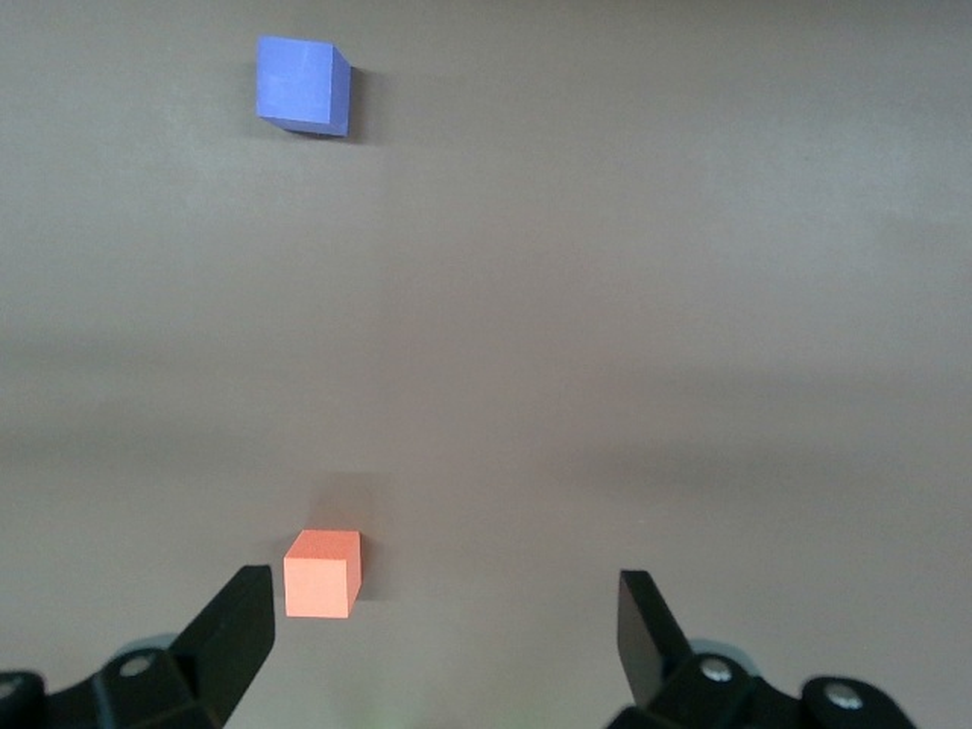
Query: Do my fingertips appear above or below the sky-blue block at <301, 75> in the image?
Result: below
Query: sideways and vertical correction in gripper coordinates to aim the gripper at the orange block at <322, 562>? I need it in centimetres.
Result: 14.5 centimetres to the left, 17.2 centimetres down
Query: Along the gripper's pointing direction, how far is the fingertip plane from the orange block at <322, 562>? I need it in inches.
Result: about 15.0 inches
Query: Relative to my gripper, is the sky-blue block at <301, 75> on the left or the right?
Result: left
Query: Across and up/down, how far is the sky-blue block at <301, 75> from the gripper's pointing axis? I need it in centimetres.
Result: 13.5 centimetres to the left, 25.4 centimetres up
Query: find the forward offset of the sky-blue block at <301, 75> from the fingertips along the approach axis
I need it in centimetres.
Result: about 33.1 centimetres
